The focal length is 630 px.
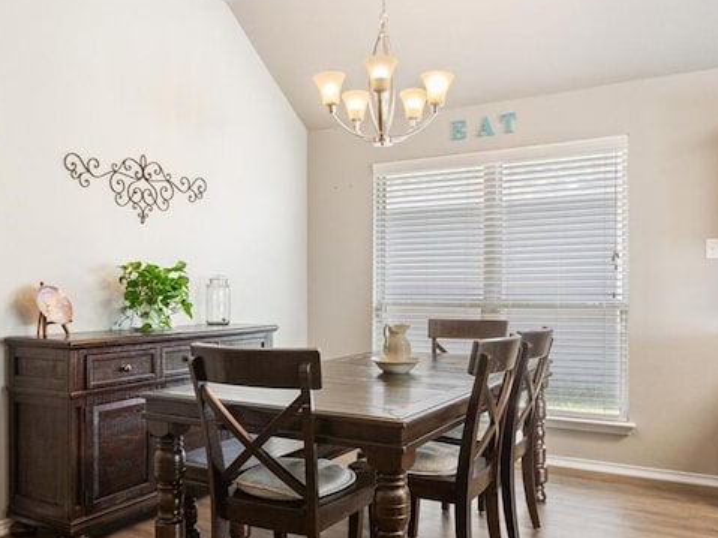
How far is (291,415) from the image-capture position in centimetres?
187

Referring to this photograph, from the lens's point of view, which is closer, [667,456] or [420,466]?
[420,466]

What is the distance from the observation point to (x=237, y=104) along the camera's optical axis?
4432 millimetres

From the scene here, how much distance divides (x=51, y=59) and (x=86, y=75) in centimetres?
21

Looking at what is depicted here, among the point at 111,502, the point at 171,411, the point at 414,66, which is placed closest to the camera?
the point at 171,411

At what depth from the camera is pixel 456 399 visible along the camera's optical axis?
2150 millimetres

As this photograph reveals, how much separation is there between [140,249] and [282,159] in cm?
163

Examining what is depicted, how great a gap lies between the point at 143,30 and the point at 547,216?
9.18 feet

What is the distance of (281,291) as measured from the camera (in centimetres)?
486

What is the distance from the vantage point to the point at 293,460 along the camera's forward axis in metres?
2.32

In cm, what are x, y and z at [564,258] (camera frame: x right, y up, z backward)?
(135, 7, -418)

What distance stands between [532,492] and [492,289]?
1706mm

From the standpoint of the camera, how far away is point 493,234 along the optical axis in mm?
4424

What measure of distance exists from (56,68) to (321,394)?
2.27m

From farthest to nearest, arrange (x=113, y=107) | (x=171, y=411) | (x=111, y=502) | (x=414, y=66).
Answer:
(x=414, y=66) → (x=113, y=107) → (x=111, y=502) → (x=171, y=411)

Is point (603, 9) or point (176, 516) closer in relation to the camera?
point (176, 516)

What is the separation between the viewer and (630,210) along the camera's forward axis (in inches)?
157

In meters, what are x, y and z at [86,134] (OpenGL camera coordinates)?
(-1.46, 0.72, -3.33)

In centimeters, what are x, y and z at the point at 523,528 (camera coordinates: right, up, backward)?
(80, -126, -302)

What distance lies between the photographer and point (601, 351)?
13.3 ft

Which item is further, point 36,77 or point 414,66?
point 414,66

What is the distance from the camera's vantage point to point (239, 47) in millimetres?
4440

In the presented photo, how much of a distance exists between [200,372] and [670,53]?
3.35 meters
